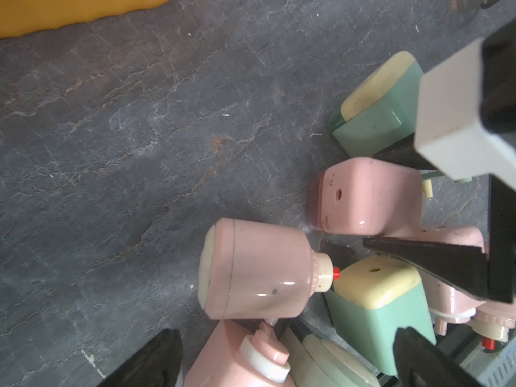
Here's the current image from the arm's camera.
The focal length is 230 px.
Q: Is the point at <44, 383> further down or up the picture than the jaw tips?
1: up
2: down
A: 2
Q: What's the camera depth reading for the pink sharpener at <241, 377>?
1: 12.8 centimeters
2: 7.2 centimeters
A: 1
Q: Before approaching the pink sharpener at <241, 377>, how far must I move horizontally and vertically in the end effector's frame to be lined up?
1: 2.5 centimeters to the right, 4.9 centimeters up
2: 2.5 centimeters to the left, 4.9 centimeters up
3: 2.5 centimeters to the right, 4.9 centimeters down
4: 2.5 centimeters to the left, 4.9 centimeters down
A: 4
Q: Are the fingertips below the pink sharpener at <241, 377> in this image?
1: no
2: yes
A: 1
